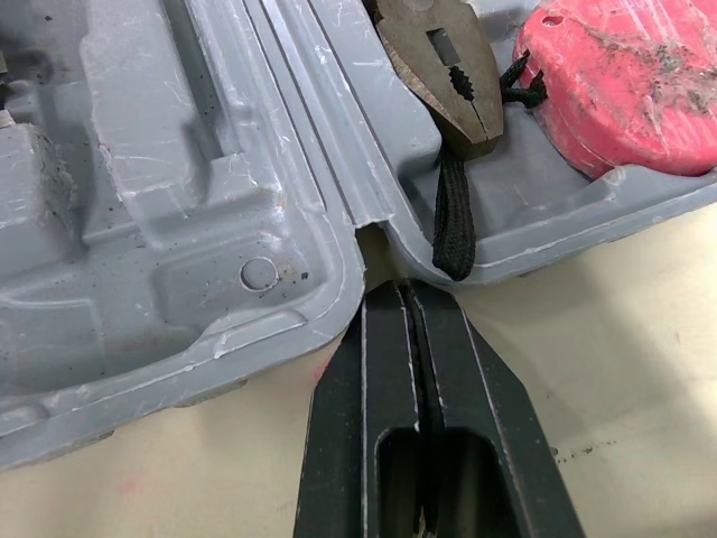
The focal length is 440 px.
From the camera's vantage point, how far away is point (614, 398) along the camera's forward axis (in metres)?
0.10

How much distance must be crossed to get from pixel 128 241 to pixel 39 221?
16 millimetres

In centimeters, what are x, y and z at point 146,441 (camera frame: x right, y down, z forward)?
(-4.2, 3.4, 8.7)

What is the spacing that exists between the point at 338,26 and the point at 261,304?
68mm

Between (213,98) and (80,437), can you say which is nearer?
(80,437)

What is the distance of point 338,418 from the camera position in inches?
2.50

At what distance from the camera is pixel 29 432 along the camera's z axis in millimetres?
67

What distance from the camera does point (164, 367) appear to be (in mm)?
72

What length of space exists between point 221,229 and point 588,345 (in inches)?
3.44

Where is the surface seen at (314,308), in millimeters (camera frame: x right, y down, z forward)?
(-8, 7, 78)

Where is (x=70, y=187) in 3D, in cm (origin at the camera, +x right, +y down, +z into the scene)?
(-6.1, -1.7, 9.2)

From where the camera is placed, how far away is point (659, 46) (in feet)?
0.35

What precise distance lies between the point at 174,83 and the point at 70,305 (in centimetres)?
5.2

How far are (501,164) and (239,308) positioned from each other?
0.07 meters

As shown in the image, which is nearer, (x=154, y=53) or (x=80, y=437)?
(x=80, y=437)

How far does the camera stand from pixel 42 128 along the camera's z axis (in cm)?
9.5

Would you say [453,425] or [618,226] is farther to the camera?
[618,226]

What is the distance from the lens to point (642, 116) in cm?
10.0

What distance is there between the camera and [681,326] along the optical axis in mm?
104

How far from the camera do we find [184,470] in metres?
0.09
